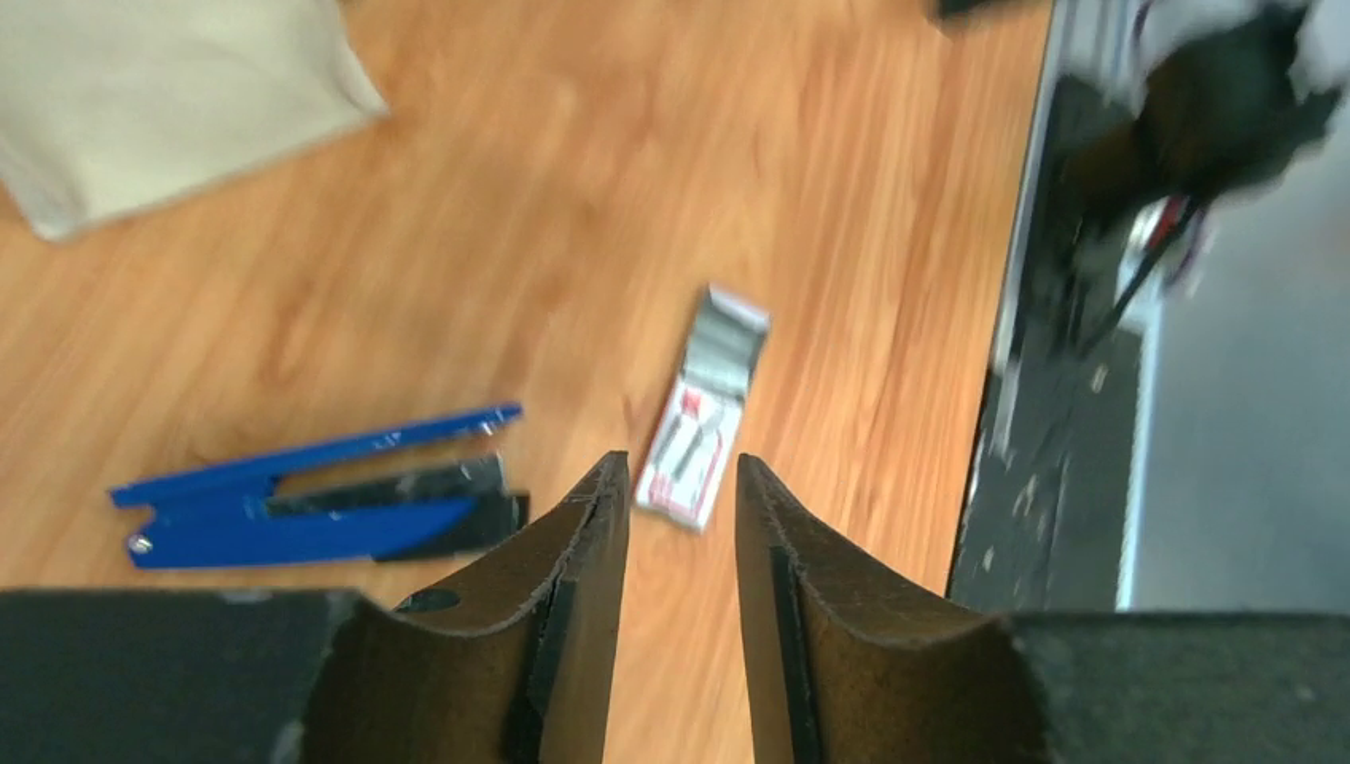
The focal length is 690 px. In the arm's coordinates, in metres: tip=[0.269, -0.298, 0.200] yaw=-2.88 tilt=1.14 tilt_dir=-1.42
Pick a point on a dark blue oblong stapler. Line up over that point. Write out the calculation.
Dark blue oblong stapler: pixel (443, 510)
Spot straight below the gripper: (579, 514)
Offset right in the picture ≈ -0.060 m
Offset up in the picture ≈ -0.001 m
Picture right, in the arm's axes = (cos(yaw), sin(yaw)) = (cos(-2.88), sin(-2.88)) = (-0.966, -0.259)
Picture up, in the arm's axes = (-sin(yaw), cos(yaw)) = (0.259, -0.966)
Move = offset right · picture right + offset up · picture up = -0.060 · (-0.966, -0.259) + (-0.001) · (0.259, -0.966) = (0.058, 0.017) m
Goal = tip + move = (0.269, -0.298) + (0.058, 0.017) = (0.327, -0.281) m
Length of the move = √(0.058² + 0.017²) = 0.060 m
Lined up before the move (within 0.02 m)? 0.060 ≥ 0.02, so no
